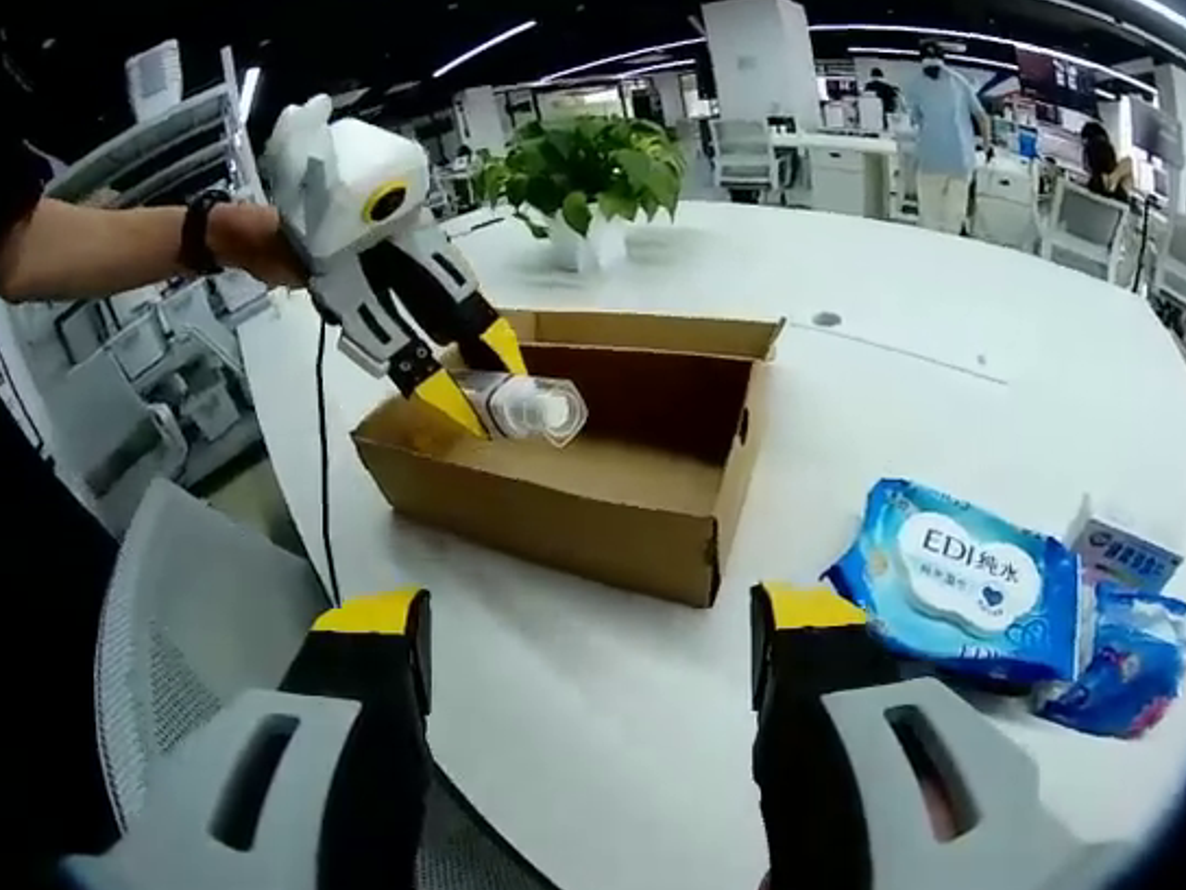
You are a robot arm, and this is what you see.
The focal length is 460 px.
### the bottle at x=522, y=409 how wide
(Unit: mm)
33 mm.

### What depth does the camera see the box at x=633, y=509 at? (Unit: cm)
23.2 cm.

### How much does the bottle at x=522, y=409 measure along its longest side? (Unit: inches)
2.5 in.

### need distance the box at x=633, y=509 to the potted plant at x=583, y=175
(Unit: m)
0.621 m.

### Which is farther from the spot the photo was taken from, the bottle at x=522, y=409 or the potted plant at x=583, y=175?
The potted plant.

